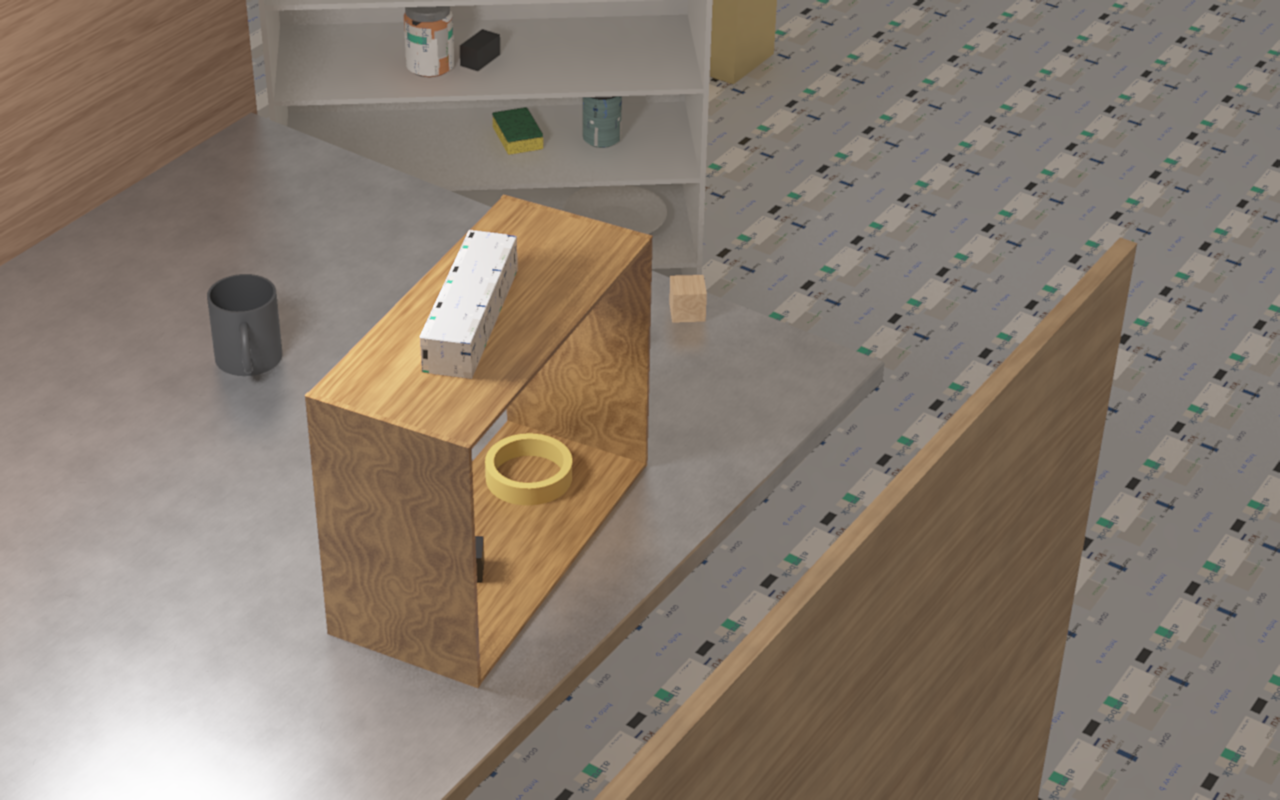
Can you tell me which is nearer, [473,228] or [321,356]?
[473,228]

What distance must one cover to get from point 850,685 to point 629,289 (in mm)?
499

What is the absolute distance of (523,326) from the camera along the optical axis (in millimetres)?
2178

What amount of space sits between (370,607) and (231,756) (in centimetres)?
19.7

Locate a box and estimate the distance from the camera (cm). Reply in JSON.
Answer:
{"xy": [469, 305], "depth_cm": 213.2}

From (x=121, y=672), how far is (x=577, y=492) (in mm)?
521

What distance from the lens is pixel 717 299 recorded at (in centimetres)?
274.3

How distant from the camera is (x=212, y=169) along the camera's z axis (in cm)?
296.0

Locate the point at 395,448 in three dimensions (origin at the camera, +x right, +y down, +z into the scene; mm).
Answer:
(-224, 44, 2071)

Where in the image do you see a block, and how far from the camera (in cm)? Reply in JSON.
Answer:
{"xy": [688, 298], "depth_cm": 268.4}

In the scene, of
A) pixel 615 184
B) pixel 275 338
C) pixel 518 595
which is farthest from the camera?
pixel 615 184

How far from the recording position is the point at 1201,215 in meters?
4.12

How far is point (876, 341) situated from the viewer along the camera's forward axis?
149.41 inches

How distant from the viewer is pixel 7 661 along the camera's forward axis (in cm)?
223.1

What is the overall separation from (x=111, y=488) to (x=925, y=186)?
2.12 metres

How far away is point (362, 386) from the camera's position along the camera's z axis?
2099 mm

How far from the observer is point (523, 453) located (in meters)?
2.49

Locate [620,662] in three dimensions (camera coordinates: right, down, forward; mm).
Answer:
(-27, 369, 3178)

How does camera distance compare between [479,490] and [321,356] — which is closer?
[479,490]
